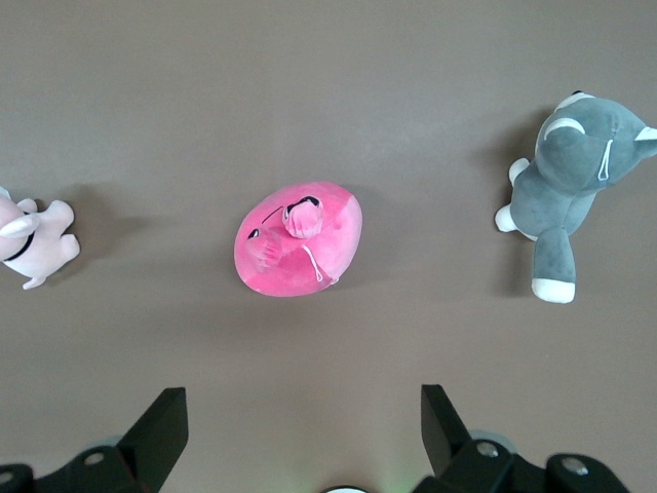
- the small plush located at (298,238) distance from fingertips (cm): 32
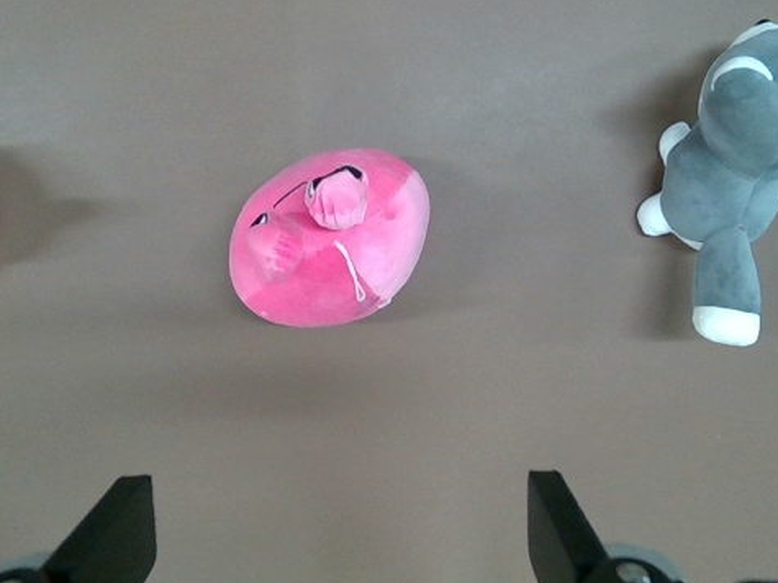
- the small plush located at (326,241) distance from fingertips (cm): 34
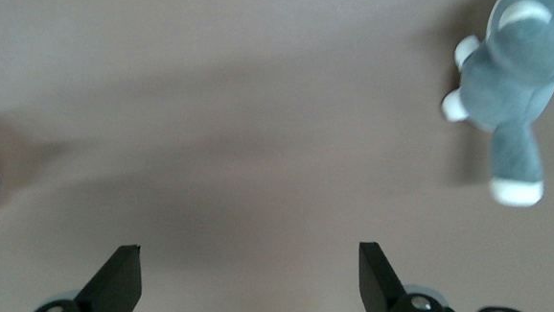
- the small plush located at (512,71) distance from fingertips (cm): 37
